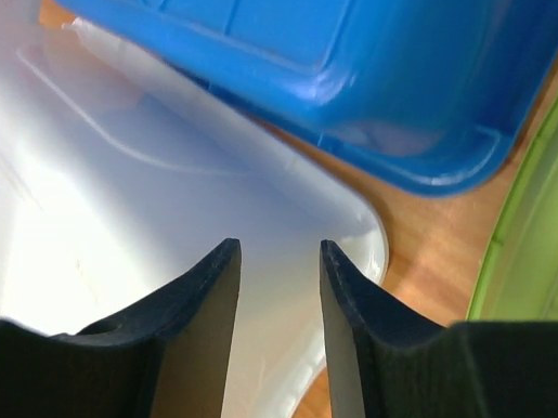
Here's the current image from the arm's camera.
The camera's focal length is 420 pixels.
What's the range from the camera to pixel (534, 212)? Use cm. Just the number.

15.7

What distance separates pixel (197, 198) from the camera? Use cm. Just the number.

22.6

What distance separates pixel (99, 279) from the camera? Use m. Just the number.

0.200

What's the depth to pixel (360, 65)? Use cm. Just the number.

13.7

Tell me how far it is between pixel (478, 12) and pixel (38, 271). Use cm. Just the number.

25.2

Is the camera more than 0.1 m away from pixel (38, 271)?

Yes

